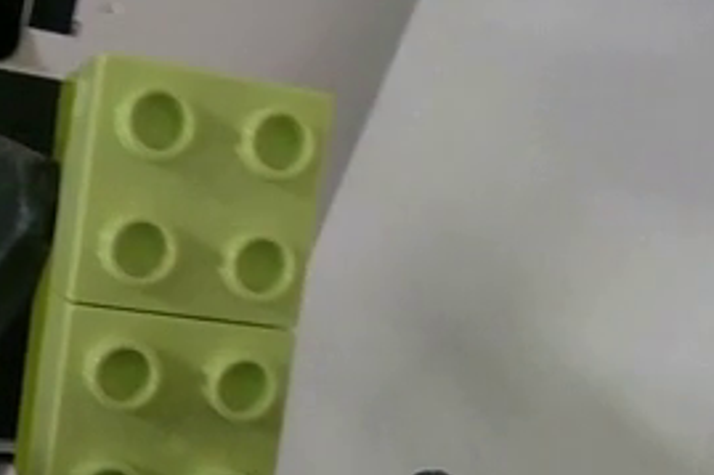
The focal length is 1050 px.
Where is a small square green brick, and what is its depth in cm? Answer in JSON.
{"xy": [189, 165], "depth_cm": 13.5}
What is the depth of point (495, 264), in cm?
47.5
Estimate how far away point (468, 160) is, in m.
0.521
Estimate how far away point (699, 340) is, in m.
0.346
